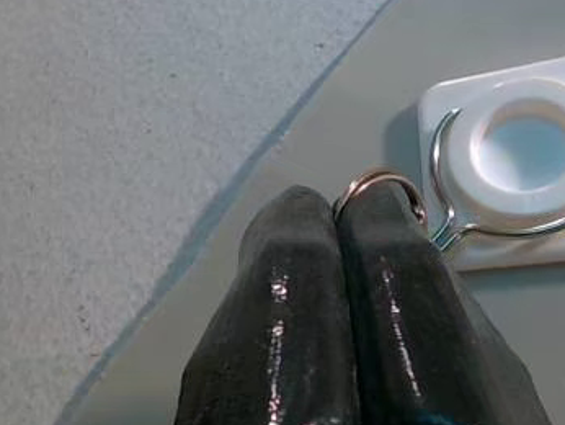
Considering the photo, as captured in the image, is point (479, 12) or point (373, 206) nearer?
point (373, 206)

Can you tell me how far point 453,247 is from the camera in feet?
0.463

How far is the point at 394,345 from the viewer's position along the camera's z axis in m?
0.063

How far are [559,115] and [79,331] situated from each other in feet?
0.438

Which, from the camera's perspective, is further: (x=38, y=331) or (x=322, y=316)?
(x=38, y=331)

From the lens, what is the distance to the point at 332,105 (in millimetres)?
169

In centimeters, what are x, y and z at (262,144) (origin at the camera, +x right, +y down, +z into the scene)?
(-0.6, -1.8, 17.5)

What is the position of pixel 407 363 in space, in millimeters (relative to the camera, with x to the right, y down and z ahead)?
(11, 14, 61)

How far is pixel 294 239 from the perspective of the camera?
75 mm

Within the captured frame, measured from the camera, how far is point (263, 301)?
0.067 metres

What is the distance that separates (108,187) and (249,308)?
0.450 feet

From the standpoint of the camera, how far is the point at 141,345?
0.172 metres

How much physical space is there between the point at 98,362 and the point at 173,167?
0.185 feet

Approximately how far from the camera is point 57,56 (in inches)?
8.75

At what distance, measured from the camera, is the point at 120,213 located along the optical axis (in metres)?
0.189

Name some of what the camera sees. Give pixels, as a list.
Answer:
- small metal key ring [381, 177]

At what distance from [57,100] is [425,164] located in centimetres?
12.8

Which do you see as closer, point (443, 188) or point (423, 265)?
point (423, 265)
